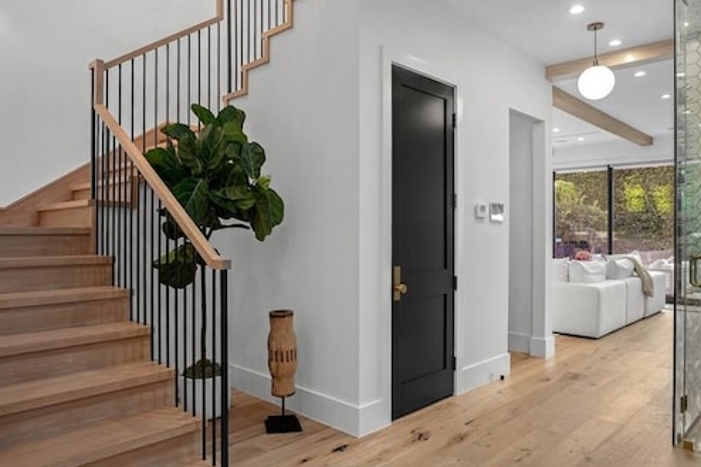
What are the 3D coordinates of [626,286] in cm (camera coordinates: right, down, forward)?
(357, 67, 670)

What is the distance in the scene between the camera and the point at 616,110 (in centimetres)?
732

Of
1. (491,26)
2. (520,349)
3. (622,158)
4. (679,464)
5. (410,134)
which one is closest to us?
(679,464)

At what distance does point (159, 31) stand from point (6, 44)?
1431 mm

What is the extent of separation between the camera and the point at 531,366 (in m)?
4.73

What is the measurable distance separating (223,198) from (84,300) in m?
0.98

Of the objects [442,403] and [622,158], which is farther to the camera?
[622,158]

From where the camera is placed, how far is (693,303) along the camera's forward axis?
300 cm

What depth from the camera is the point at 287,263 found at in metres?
3.60

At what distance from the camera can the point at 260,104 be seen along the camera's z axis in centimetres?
382

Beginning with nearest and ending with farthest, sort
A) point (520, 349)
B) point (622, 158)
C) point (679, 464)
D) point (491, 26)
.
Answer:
point (679, 464)
point (491, 26)
point (520, 349)
point (622, 158)

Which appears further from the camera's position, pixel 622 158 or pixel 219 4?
pixel 622 158

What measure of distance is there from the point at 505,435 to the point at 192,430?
1.90 meters

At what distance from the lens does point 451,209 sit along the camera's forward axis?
3.89m

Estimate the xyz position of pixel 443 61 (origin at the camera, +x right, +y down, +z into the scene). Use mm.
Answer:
(693, -1290, 3778)

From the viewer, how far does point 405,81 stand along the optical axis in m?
3.46

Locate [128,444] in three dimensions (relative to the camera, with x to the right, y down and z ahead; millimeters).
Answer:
(-972, 923, 2187)

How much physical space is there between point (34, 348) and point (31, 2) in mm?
3353

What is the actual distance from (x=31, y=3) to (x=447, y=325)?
4.41m

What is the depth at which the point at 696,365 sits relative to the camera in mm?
3041

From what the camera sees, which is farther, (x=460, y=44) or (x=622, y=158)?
(x=622, y=158)

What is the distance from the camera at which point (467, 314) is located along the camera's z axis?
4.04m

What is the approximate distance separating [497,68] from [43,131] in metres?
4.00
